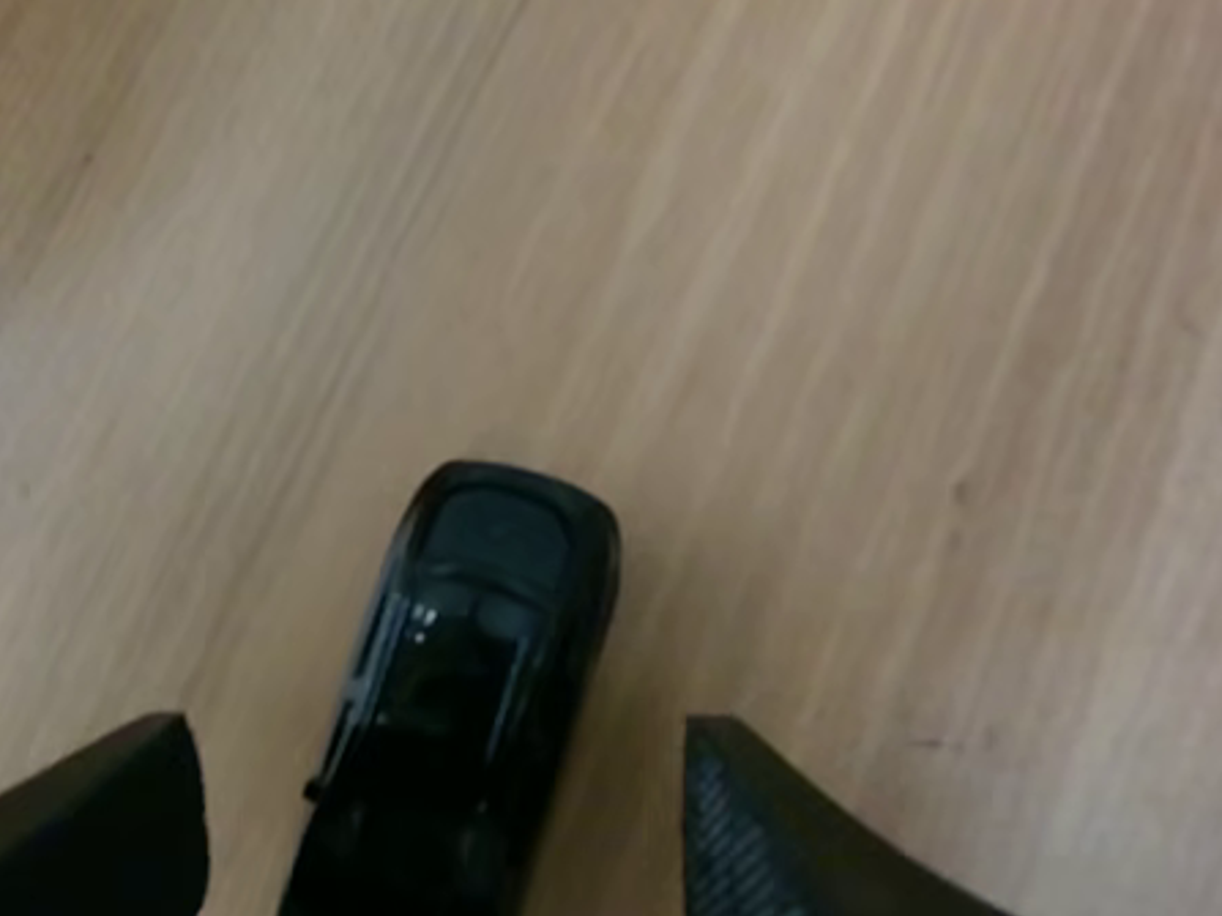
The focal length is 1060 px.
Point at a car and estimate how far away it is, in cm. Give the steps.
Location: (490, 611)
Edges: (337, 715), (553, 783)
Size in the image = sqrt((553 - 337)^2 + (783 - 715)^2) = 226 px
Actual size ≈ 2.6 cm
Distance = focal length * actual size / size in the image = 1060 * 2.6 / 226 = 12.2 cm
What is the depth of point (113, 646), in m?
0.15
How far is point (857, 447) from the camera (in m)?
0.14
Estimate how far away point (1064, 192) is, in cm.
14.6
